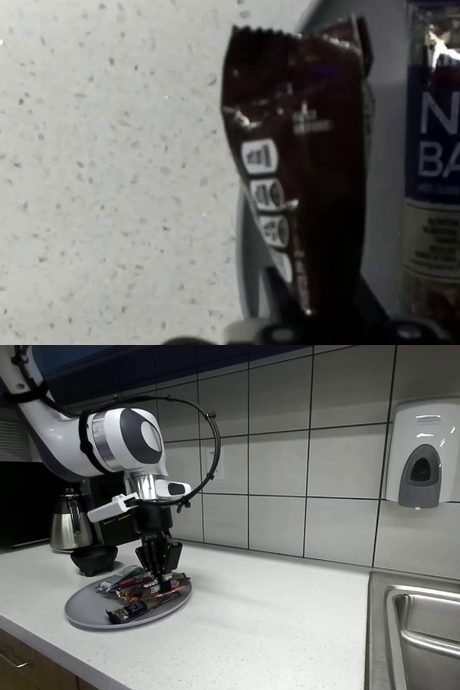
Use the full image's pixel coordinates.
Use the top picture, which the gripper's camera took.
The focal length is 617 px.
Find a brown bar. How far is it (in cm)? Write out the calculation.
Position in the image: (299, 139)
Edge pixels: (289, 284), (296, 35)
Size in the image = √((296 - 289)² + (284 - 35)²) = 249 px
Actual size ≈ 5.4 cm
Depth = focal length · actual size / size in the image = 617 · 5.4 / 249 = 13.4 cm
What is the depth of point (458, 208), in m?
0.18
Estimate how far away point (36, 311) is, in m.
0.25
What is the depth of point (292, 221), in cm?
13.4
